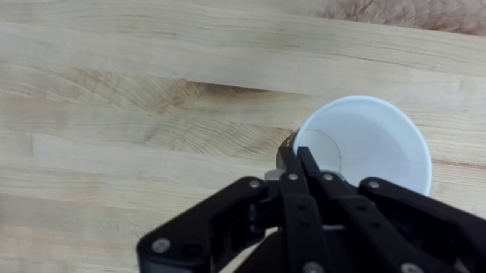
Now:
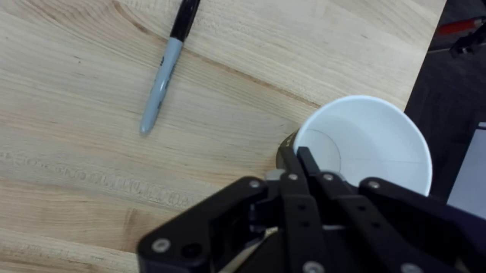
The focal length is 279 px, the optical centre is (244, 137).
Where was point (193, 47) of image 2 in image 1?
hidden
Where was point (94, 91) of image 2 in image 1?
hidden
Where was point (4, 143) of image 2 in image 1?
hidden
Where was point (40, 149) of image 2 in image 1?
hidden
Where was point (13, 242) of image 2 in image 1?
out of view
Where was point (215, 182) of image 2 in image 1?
hidden
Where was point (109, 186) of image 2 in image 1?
hidden
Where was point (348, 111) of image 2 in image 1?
moved
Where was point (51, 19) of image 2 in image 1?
[253, 153]
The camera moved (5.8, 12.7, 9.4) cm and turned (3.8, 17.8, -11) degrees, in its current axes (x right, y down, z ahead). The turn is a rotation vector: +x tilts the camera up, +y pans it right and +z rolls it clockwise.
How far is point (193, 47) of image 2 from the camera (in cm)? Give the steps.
Match in image 1: hidden, so can't triangulate
Depth by eye ≈ 25.3 cm
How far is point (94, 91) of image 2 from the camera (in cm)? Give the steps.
Match in image 1: hidden, so can't triangulate
Depth by eye ≈ 23.8 cm
